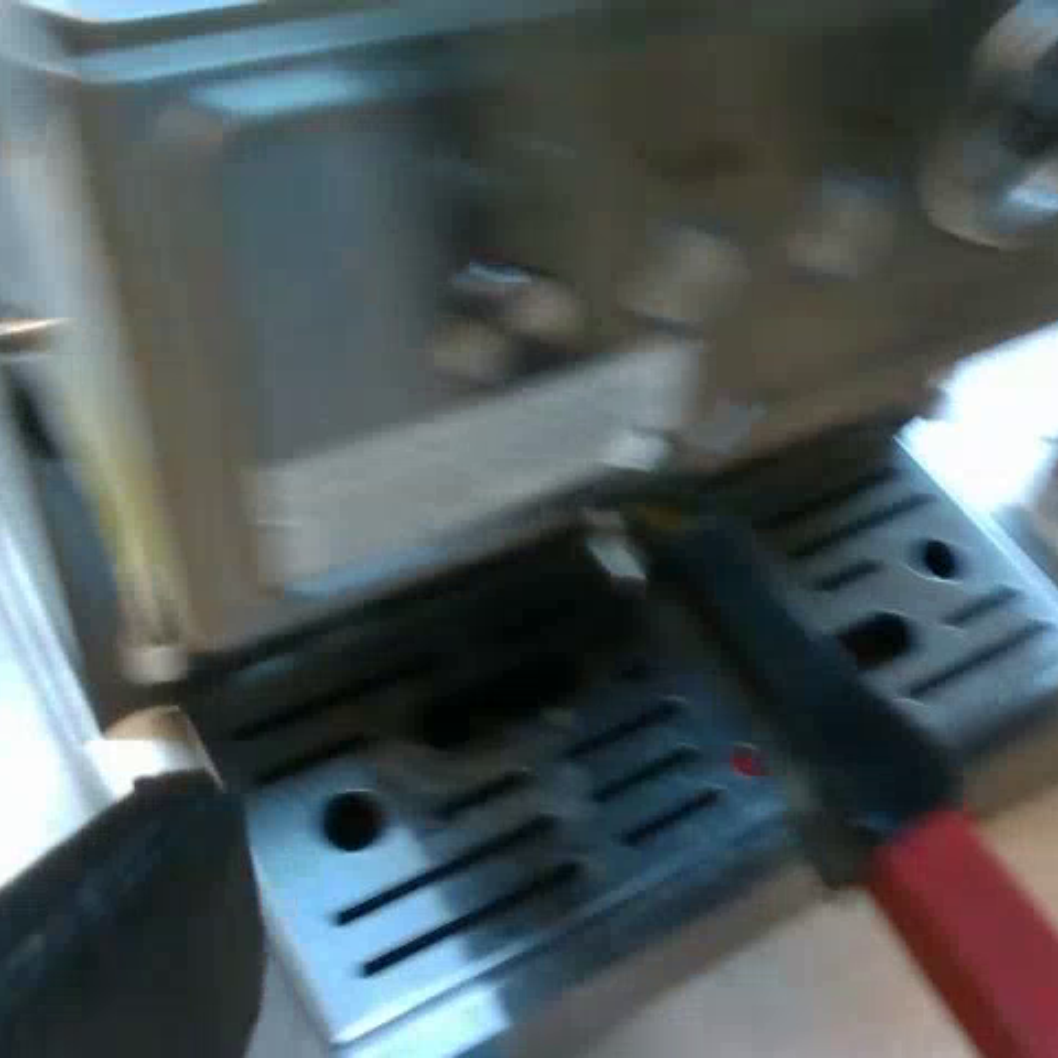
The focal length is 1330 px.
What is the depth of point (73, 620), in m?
0.34
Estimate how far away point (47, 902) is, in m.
0.09
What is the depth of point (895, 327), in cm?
22.9
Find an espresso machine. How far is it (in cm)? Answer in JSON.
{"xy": [340, 298], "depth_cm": 15.9}
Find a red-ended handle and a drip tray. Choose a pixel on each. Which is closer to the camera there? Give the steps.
Red-ended handle: at (1001, 968), depth ≈ 22.0 cm
Drip tray: at (501, 776), depth ≈ 38.1 cm
Compare the depths: 22.0 < 38.1
Answer: red-ended handle
